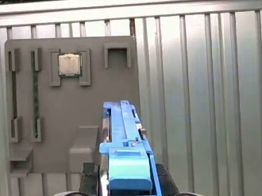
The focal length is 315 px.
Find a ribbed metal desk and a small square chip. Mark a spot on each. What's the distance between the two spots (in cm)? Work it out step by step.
Ribbed metal desk: at (248, 98), depth ≈ 50.2 cm
Small square chip: at (70, 64), depth ≈ 48.8 cm
Gap across the image ≈ 28.9 cm
Depth gap = 50.2 − 48.8 = 1.4 cm
Straight-line distance = √(gap across the image² + depth gap²) = √(28.9² + 1.4²) = 28.9 cm
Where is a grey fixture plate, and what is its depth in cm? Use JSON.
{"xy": [70, 123], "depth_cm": 50.3}
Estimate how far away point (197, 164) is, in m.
0.507
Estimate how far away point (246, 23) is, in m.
0.499
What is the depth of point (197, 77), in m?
0.504
